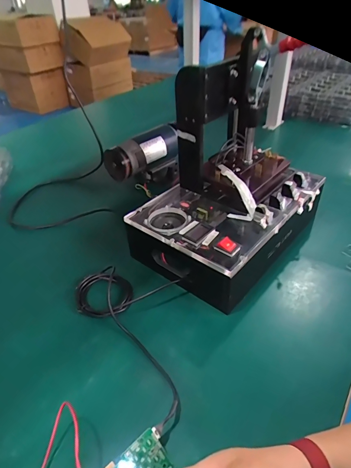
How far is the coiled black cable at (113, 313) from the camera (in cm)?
45.3
